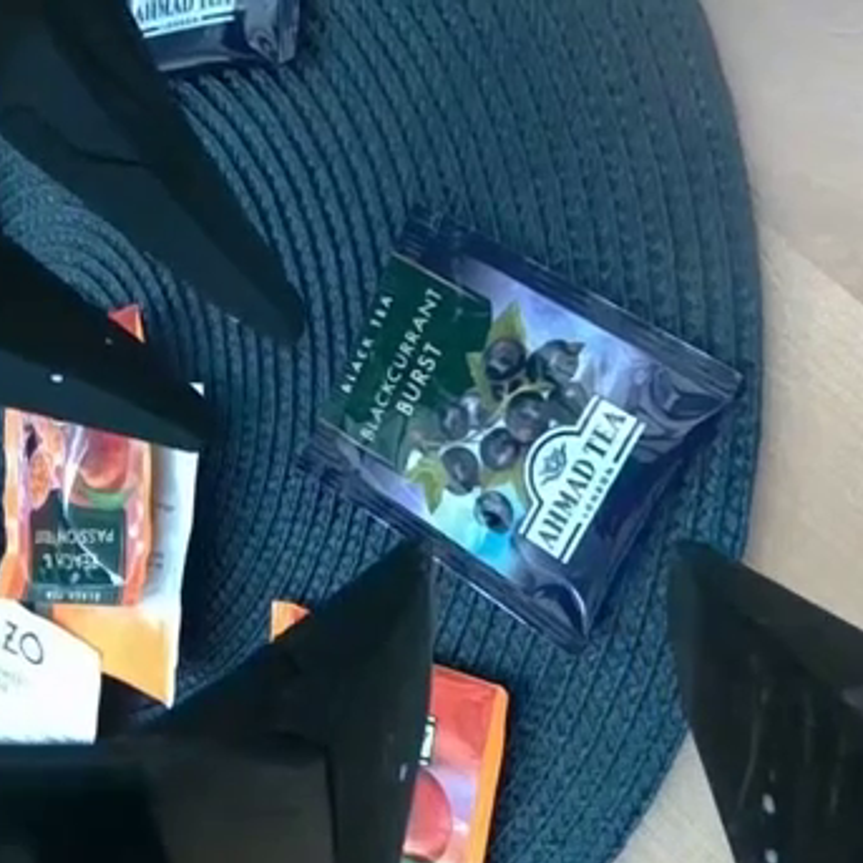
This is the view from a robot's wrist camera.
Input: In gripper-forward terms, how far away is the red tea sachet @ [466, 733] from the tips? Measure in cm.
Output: 4.6 centimeters.
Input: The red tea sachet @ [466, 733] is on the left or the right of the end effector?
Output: Left.
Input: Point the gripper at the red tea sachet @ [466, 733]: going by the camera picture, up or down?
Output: Down.
